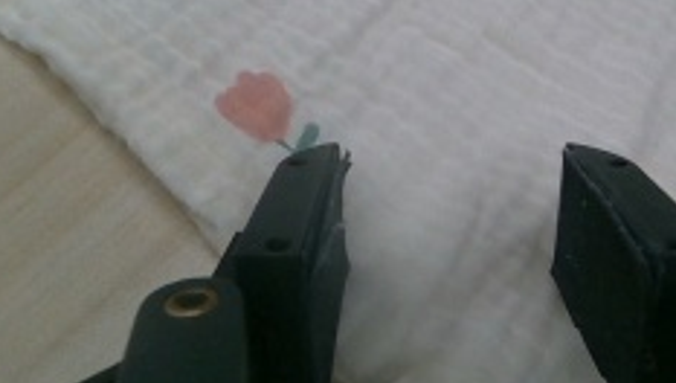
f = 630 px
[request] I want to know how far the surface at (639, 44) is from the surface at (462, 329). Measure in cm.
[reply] About 8.2 cm.
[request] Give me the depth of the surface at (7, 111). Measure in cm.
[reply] About 12.4 cm.
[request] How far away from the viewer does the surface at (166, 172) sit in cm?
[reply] About 12.0 cm.
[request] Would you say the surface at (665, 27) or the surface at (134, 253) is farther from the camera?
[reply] The surface at (665, 27).
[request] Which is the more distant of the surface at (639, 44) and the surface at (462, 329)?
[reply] The surface at (639, 44).
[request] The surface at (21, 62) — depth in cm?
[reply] About 12.9 cm.
